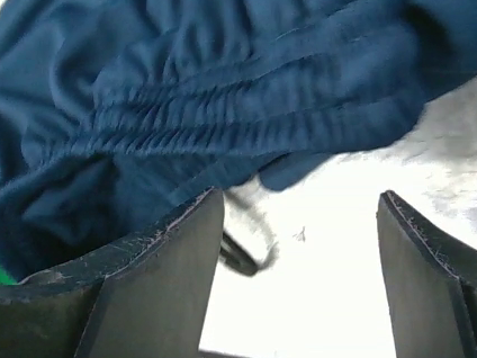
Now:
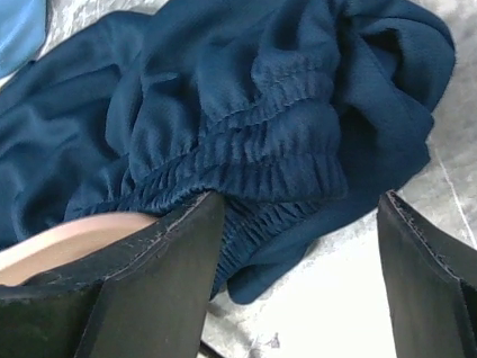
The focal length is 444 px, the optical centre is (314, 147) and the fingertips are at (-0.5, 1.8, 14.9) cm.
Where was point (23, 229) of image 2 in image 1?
[57, 85]
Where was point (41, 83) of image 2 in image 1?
out of view
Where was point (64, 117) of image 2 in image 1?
out of view
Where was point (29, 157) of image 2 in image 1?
[72, 17]
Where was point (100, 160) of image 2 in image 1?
[140, 30]
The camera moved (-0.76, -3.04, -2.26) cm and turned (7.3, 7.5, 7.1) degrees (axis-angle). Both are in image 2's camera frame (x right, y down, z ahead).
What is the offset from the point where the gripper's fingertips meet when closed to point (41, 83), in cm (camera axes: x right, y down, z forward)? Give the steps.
Match in image 1: out of view, so can't triangulate
Depth ≈ 28.1 cm
Right of the camera ≈ -17.5 cm
Down from the camera ≈ -4.1 cm
Offset = (right, down, depth) − fingertips = (-17.5, -4.1, 28.1) − (-0.5, 1.8, 14.9) = (-17.0, -5.9, 13.2) cm
Between the fingers? no
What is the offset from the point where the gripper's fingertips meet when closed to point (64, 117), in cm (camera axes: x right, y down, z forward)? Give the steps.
Match in image 1: out of view, so can't triangulate
Depth ≈ 25.3 cm
Right of the camera ≈ -14.4 cm
Down from the camera ≈ -1.7 cm
Offset = (right, down, depth) − fingertips = (-14.4, -1.7, 25.3) − (-0.5, 1.8, 14.9) = (-13.9, -3.5, 10.4) cm
Between the fingers? no
